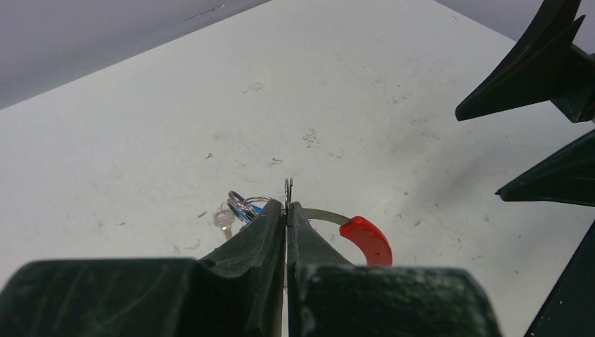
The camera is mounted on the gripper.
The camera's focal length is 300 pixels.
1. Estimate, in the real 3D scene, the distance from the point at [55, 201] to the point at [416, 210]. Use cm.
Approx. 47 centimeters.
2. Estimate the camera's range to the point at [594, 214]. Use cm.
Approx. 41 centimeters.
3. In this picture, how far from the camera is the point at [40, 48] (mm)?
Approx. 486 millimeters.
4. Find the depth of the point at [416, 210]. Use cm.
Approx. 40 centimeters.
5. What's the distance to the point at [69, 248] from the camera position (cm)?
Approx. 36 centimeters.
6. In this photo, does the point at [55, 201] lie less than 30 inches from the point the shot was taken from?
Yes.
